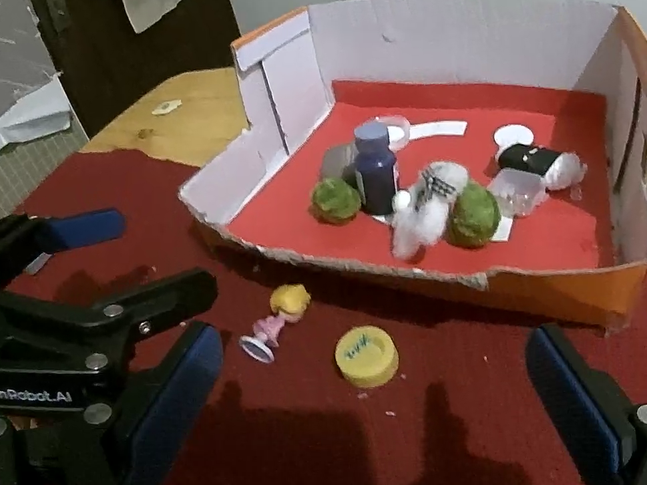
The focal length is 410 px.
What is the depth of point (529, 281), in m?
0.159
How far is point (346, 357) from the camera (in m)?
0.191
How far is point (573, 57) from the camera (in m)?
0.285
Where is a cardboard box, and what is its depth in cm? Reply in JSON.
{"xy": [573, 72], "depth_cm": 29.2}
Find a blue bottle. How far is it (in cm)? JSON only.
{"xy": [376, 162], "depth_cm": 25.2}
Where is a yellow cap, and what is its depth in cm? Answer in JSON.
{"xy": [365, 355], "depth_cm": 19.0}
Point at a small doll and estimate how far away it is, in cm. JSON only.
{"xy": [291, 301], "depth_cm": 22.0}
